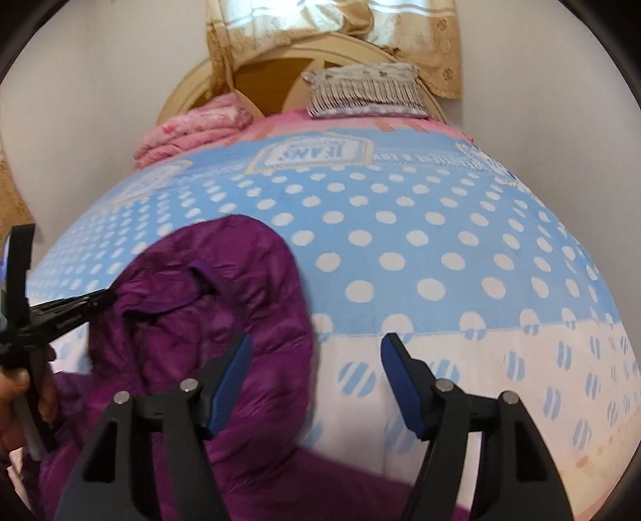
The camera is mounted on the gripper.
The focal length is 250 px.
what depth is the folded pink blanket at
Use a full sentence. Answer: The folded pink blanket appears at a camera distance of 85.3 centimetres.
Need depth of the striped pillow from the camera. Use a full sentence. Answer: Measured from the camera, the striped pillow is 87.6 centimetres away.
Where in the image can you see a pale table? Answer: I can't tell, because I don't see any pale table.
Check whether the distance from the camera to the spot at column 475, row 196 is below 90 centimetres. Answer: yes
Can the camera see the wooden headboard right now? Answer: yes
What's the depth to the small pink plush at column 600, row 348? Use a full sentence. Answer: I can't find the small pink plush in this picture.
Check which of the spot at column 417, row 451 and the spot at column 184, row 189 is farther from the camera. Use a full sentence. Answer: Measured from the camera, the farther of the spot at column 417, row 451 and the spot at column 184, row 189 is the spot at column 184, row 189.
